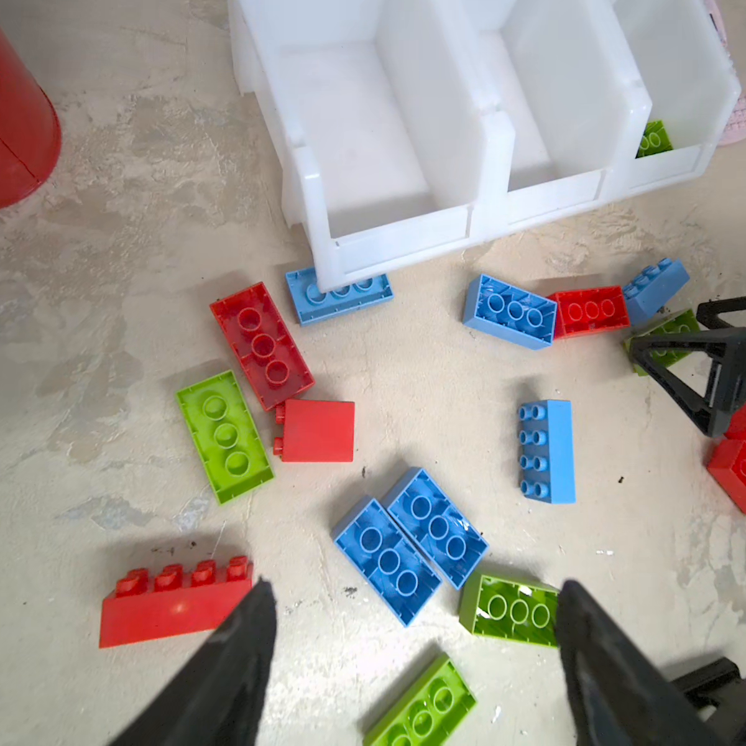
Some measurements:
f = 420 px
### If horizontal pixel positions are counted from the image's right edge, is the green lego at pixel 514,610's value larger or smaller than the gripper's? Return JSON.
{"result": "smaller"}

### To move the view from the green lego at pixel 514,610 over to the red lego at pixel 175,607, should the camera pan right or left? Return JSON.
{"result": "left"}

